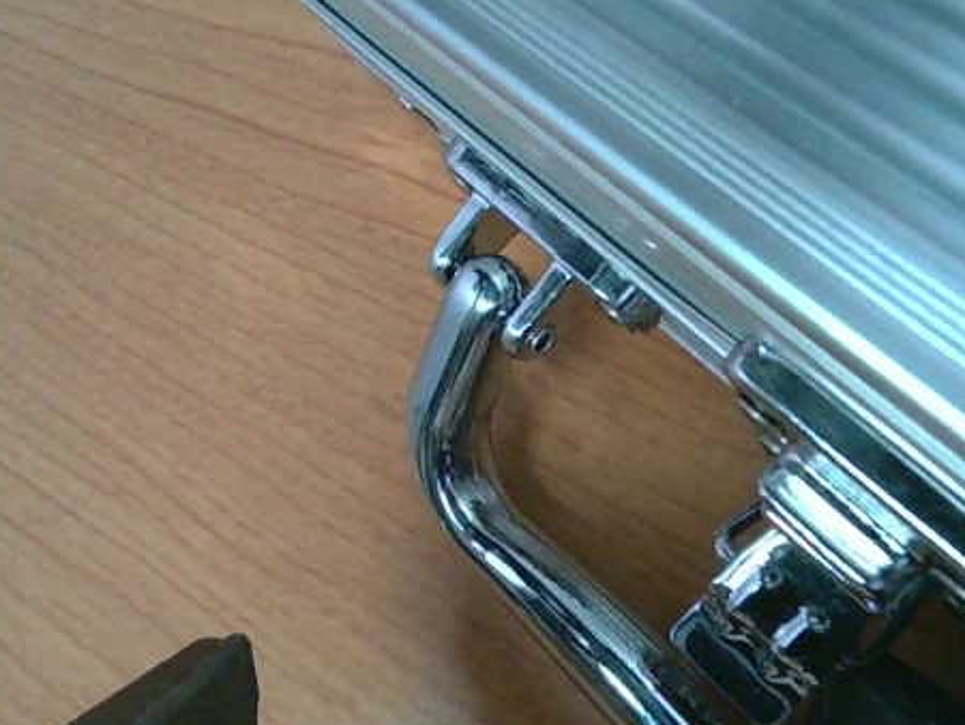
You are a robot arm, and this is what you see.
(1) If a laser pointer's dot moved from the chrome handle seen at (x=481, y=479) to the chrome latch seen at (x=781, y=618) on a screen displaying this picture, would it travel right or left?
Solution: right
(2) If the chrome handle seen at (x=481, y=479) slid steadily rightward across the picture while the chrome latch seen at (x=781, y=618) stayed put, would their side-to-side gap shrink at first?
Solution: yes
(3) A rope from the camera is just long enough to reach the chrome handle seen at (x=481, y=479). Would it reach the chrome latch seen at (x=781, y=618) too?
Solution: yes
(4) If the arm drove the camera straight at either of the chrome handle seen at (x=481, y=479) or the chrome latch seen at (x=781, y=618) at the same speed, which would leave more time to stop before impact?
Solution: the chrome handle
